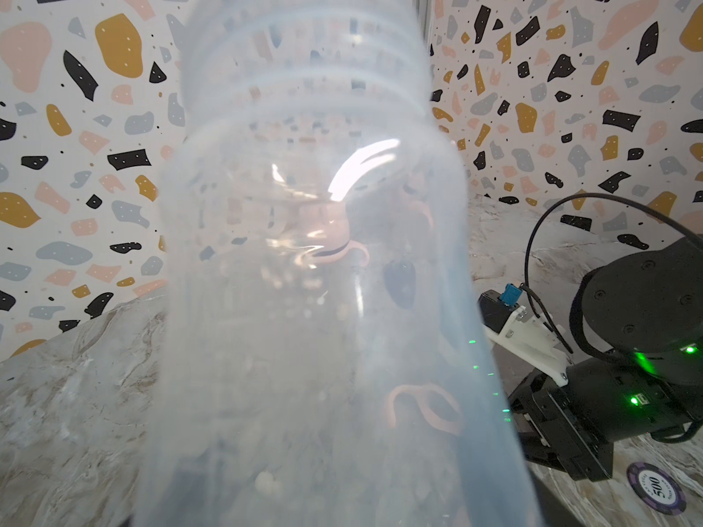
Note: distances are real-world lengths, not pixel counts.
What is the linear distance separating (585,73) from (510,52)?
0.147 metres

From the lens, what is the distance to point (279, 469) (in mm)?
73

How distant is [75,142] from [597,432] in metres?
0.649

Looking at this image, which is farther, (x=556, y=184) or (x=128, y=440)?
(x=556, y=184)

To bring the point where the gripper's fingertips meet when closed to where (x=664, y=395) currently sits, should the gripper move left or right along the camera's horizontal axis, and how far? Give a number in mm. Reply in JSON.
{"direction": "right", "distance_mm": 201}

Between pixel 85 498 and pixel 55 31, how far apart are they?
0.496 m

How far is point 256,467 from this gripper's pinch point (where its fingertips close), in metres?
0.028

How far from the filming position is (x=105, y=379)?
37.9 centimetres

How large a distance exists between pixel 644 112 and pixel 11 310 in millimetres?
1064

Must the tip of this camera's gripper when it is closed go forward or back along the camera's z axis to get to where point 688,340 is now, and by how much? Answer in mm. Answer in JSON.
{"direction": "forward", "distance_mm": 65}

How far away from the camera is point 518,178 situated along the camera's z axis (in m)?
0.726

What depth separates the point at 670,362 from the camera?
0.541ft

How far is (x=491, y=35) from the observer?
0.651 m

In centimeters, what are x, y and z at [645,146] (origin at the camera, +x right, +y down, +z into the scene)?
(52.7, -19.6, 55.7)

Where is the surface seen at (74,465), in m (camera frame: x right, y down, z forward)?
(-0.303, 0.206, 0.300)

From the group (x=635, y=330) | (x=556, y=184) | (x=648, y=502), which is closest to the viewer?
(x=635, y=330)

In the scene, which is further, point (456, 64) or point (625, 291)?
point (456, 64)

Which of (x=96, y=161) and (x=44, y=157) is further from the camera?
(x=96, y=161)

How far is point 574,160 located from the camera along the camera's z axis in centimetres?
63.7

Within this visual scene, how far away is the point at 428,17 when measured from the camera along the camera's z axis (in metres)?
0.725

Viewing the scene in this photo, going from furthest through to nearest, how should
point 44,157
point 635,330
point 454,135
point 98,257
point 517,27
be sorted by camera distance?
1. point 454,135
2. point 517,27
3. point 98,257
4. point 44,157
5. point 635,330

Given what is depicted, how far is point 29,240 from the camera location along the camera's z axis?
397 mm

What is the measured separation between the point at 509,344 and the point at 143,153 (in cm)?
55.1

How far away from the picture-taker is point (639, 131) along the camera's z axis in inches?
21.83

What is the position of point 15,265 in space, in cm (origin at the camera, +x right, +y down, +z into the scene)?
(-47.4, 0.2, 39.6)

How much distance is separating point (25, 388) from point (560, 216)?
39.49 inches

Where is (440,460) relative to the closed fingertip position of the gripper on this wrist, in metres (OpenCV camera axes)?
(0.033, 0.006, 0.002)
